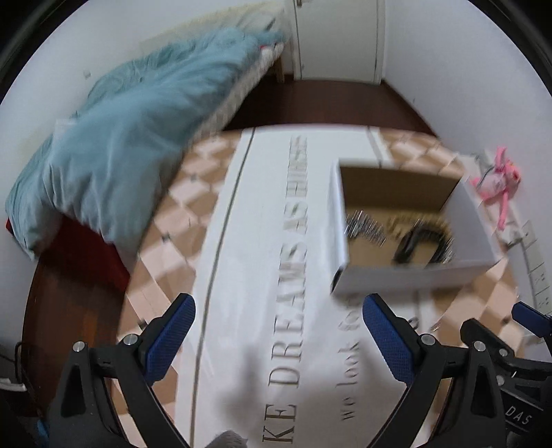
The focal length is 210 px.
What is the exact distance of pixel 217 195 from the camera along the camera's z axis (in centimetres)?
29.6

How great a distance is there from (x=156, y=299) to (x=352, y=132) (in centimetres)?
42.4

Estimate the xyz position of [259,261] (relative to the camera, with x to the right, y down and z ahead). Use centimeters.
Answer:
(-2.0, 3.0, 23.3)

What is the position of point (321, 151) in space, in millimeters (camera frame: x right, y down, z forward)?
(72, -137, 329)

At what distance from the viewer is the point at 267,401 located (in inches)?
5.96

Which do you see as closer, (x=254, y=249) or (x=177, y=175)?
(x=254, y=249)

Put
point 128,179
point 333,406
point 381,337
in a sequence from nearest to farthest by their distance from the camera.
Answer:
point 381,337
point 333,406
point 128,179

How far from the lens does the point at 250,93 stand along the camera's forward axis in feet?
5.31

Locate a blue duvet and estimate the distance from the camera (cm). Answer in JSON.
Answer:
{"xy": [130, 138], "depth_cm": 23.8}

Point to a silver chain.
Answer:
(364,226)

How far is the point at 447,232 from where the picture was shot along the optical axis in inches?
8.45

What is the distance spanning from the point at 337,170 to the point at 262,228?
4.42 inches

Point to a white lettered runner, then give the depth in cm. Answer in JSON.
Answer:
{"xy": [286, 310], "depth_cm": 20.0}

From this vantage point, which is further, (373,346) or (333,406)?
(373,346)

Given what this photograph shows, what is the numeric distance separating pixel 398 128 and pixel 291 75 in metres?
1.32

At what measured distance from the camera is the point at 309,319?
19.3 centimetres

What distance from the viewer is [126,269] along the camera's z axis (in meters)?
0.34

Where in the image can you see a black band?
(418, 238)

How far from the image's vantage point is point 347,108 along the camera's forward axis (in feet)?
4.30

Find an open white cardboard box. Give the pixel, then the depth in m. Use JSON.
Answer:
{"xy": [411, 276], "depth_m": 0.149}

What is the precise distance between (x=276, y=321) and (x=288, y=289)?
0.04 meters

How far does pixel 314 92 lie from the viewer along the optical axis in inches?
60.18
